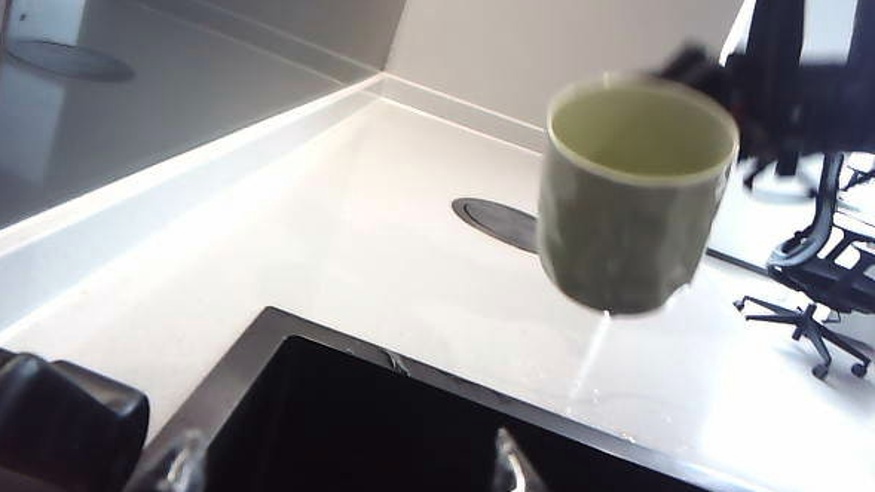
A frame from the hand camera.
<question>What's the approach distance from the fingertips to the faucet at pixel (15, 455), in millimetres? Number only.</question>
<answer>63</answer>
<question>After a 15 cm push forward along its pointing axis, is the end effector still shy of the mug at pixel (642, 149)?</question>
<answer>Yes.</answer>
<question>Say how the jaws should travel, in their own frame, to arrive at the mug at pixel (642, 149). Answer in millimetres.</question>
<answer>right: 133; down: 81; forward: 271</answer>
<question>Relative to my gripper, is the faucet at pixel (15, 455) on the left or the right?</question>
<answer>left</answer>
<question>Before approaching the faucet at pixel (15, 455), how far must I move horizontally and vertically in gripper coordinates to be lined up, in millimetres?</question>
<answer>left: 102; down: 77</answer>
